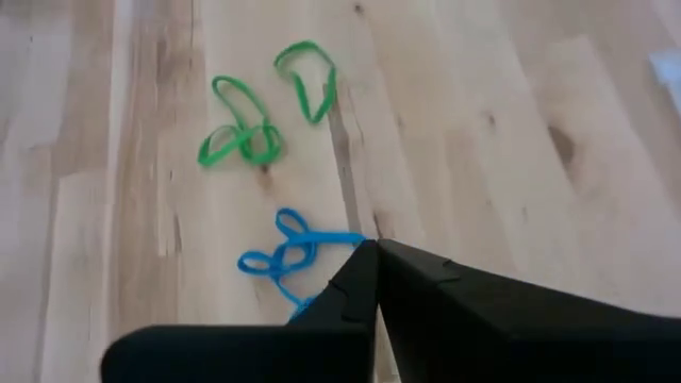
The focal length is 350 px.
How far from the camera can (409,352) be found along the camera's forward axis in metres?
0.08

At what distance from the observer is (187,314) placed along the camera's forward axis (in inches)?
8.58

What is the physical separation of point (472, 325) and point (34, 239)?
0.33m

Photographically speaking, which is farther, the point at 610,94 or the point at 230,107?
the point at 230,107

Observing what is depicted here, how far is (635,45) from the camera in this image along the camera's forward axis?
212 mm

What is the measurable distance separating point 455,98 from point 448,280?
185 mm

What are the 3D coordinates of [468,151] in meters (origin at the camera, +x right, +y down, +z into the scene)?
(0.078, -0.026, 0.213)

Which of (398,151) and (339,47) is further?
(339,47)

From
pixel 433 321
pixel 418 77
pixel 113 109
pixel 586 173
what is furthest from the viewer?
pixel 113 109

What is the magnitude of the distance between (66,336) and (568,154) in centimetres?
34.1

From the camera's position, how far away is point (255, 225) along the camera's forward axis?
22.7 centimetres

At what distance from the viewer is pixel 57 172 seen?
0.894 feet

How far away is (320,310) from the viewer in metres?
0.06

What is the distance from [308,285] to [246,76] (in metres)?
0.16

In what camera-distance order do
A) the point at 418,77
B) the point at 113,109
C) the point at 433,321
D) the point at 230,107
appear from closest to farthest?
the point at 433,321, the point at 418,77, the point at 230,107, the point at 113,109

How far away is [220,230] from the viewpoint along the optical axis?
0.756 feet

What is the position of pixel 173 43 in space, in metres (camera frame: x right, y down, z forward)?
(-0.141, -0.127, 0.288)

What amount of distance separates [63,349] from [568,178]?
33.7 cm

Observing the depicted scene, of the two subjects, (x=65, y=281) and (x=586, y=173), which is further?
(x=65, y=281)

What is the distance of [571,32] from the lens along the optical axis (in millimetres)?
222

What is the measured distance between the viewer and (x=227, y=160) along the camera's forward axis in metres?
0.24

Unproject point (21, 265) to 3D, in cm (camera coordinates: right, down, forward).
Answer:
(-23.8, 5.3, 25.4)

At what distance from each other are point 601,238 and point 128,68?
1.191 ft
